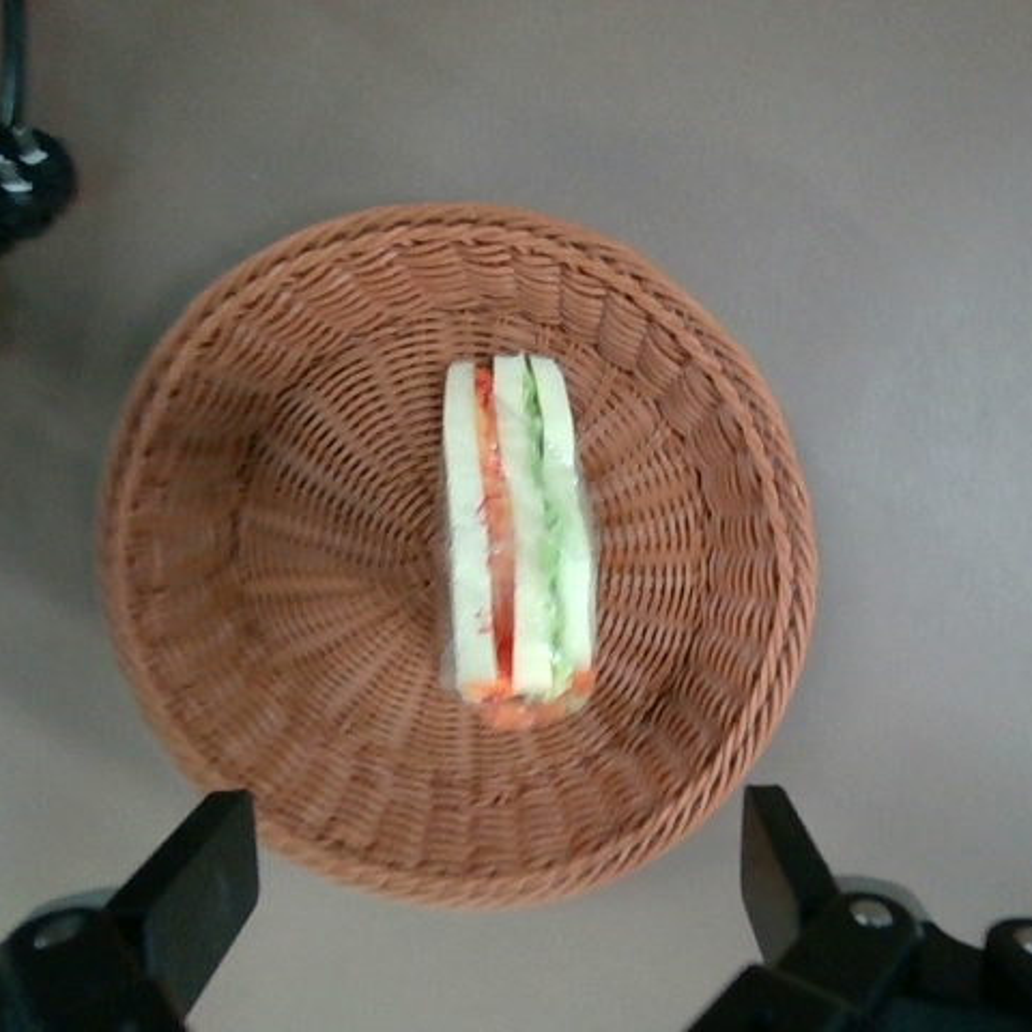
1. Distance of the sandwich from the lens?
approximately 303 mm
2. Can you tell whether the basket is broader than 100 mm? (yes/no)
yes
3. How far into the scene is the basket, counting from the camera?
approximately 371 mm
